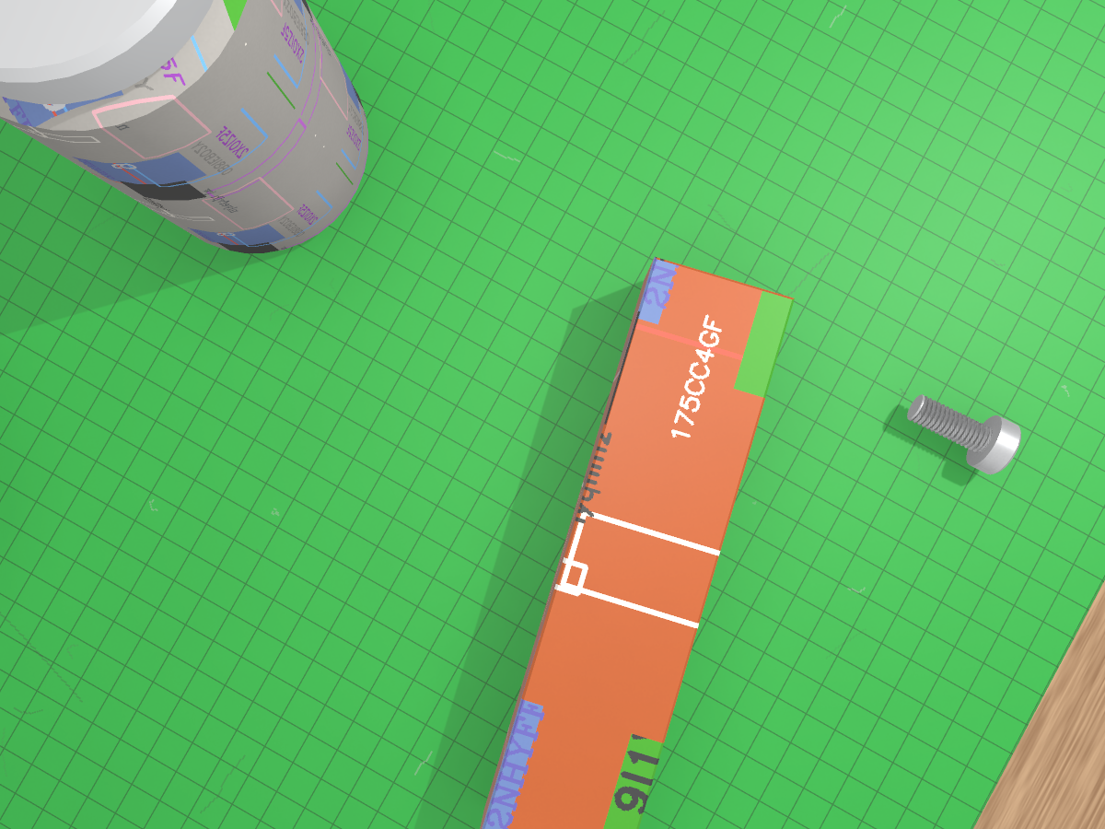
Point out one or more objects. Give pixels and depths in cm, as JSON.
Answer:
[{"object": "bolt", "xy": [970, 433], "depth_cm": 30.4}]

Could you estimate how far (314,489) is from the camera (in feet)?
1.045

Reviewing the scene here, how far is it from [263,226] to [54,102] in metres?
0.098

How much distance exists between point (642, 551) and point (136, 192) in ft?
0.579

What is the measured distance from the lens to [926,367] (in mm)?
318

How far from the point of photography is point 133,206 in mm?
324

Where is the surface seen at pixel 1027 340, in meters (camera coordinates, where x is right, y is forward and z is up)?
(0.166, 0.319, 0.026)

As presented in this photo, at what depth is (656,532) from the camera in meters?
0.279

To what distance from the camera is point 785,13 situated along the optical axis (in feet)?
1.067

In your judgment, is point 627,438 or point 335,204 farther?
point 335,204

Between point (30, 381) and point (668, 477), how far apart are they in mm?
226

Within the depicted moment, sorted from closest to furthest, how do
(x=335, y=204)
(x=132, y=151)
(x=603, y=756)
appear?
1. (x=132, y=151)
2. (x=603, y=756)
3. (x=335, y=204)

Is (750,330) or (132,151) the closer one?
(132,151)

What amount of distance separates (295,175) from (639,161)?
0.398ft

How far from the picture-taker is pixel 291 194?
277 millimetres

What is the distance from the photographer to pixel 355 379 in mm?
320

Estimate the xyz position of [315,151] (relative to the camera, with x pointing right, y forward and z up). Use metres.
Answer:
(-0.070, 0.270, 0.078)

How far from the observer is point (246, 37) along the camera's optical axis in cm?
20.5
